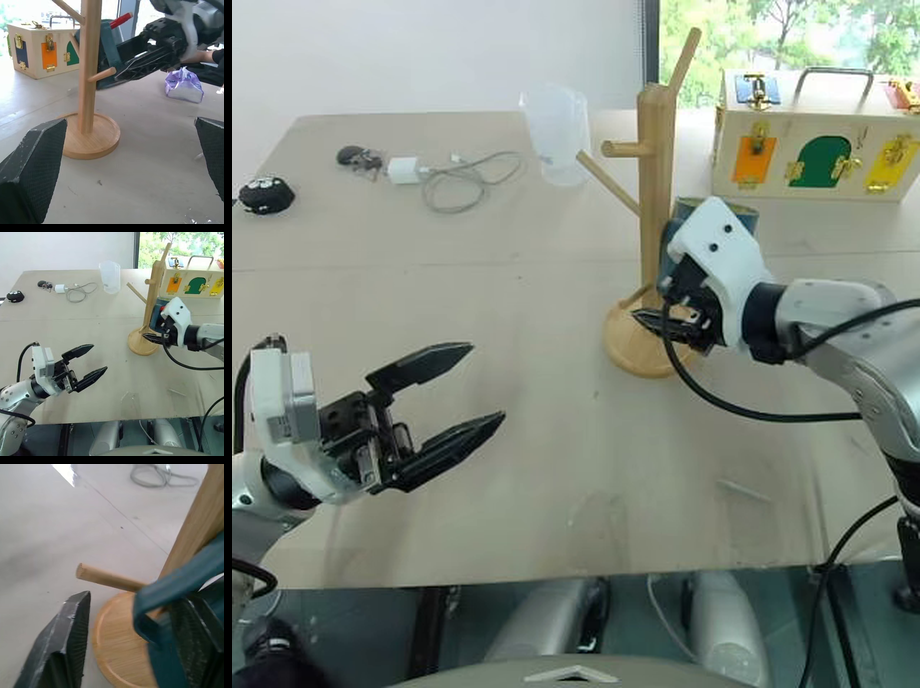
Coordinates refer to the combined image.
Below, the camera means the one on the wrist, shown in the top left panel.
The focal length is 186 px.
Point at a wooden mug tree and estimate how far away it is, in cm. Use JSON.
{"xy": [89, 79], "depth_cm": 24.6}
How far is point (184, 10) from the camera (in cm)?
23.5
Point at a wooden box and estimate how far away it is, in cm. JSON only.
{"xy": [41, 49], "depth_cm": 47.7}
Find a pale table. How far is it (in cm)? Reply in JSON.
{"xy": [152, 154], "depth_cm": 29.1}
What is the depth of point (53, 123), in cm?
8.6
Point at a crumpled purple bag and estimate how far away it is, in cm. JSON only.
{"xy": [183, 85], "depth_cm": 47.8}
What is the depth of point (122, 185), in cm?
23.0
